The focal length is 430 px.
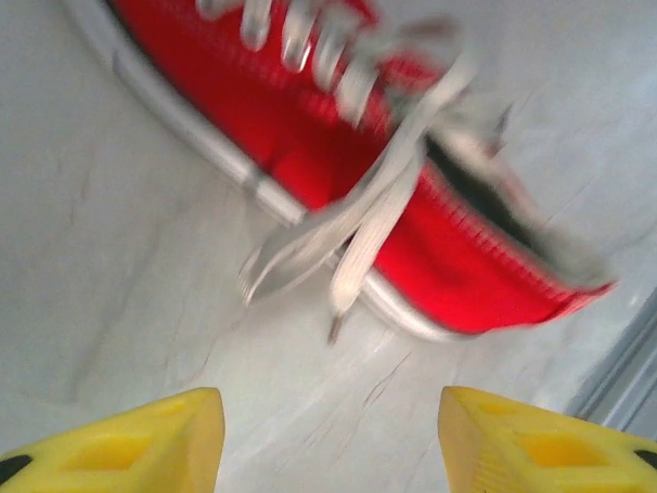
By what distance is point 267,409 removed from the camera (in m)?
0.17

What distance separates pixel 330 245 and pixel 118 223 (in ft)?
0.25

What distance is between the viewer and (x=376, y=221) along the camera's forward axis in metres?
0.14

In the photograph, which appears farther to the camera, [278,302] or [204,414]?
[278,302]

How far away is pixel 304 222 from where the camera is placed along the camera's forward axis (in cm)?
12.9

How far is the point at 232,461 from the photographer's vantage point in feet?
0.52

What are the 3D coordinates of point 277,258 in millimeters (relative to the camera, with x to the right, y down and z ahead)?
(-16, 4, 132)

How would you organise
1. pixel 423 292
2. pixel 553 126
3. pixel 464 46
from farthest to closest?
pixel 553 126 > pixel 464 46 > pixel 423 292

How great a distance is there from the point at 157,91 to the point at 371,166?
2.91 inches

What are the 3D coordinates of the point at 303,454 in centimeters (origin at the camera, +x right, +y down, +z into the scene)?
(-1.0, 8.4, 17.0)

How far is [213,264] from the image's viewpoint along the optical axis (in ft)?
0.53

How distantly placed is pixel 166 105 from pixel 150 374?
9.2 centimetres

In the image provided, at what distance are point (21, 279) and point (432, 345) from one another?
0.17m

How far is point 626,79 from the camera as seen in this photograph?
0.962ft

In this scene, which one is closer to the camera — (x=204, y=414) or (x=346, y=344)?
(x=204, y=414)

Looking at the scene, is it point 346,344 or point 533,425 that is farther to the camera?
point 346,344

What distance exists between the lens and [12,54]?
0.455ft

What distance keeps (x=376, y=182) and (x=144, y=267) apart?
8.7 centimetres

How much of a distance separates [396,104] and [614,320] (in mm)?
229

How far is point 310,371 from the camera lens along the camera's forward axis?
0.572ft

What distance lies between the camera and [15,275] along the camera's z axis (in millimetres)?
134

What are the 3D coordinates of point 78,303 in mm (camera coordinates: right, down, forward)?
(-83, 19, 141)

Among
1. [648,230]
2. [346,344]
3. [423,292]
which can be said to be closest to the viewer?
[423,292]
